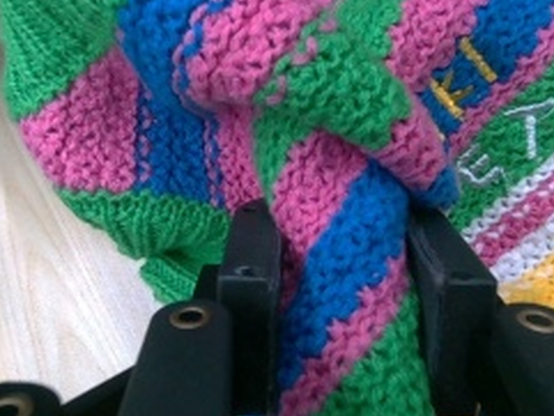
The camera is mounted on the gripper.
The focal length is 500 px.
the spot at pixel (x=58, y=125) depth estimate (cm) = 8.4
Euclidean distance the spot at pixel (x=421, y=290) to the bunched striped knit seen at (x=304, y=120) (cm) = 3.2
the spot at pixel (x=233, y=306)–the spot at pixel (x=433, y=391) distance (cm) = 3.2
